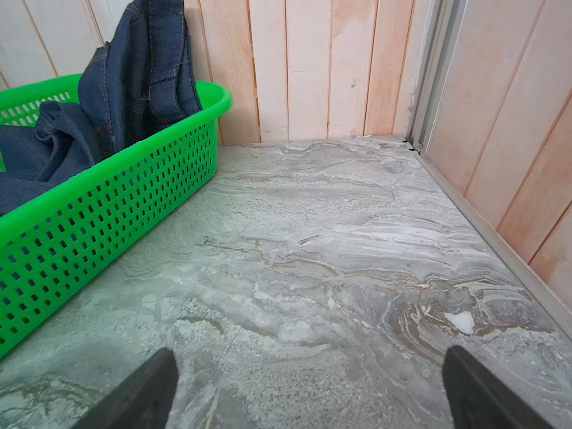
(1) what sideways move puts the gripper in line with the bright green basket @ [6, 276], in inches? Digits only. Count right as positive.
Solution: -7.6
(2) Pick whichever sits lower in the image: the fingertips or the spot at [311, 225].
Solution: the fingertips
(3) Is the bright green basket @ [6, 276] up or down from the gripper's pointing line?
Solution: down
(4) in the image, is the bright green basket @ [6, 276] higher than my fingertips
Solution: yes
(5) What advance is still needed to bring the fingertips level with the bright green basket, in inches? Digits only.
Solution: 3.2
